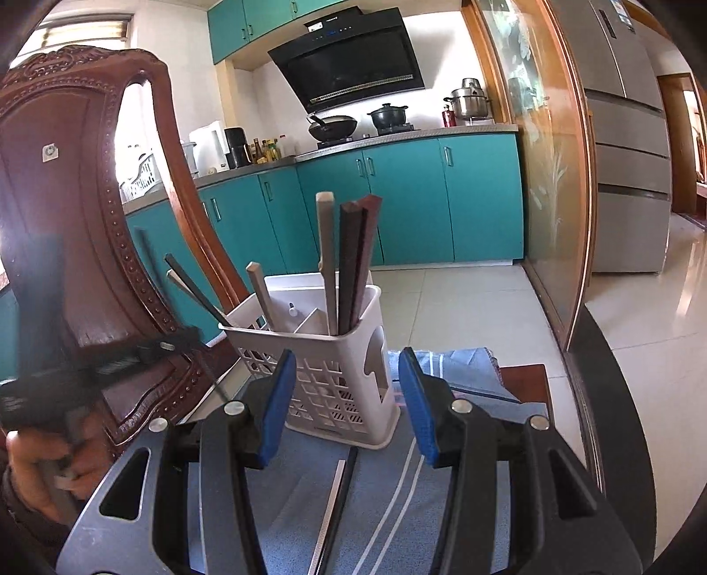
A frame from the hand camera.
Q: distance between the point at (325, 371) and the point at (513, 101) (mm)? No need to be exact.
Roughly 1569 mm
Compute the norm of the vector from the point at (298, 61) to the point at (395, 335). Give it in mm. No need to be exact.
Roughly 1780 mm
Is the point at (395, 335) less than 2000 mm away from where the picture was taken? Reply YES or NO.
YES
